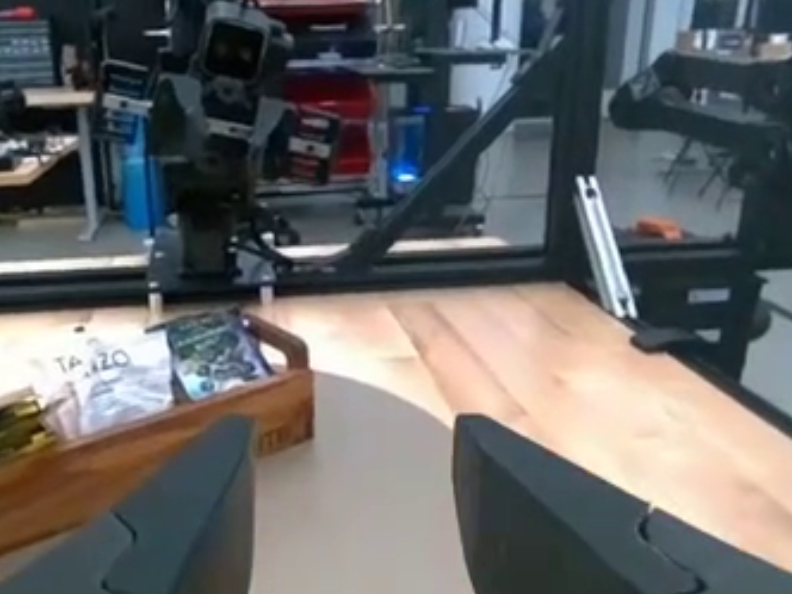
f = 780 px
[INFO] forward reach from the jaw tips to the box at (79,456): 25.3 centimeters.
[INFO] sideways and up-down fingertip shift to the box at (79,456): Left 11.8 centimeters; down 14.7 centimeters.
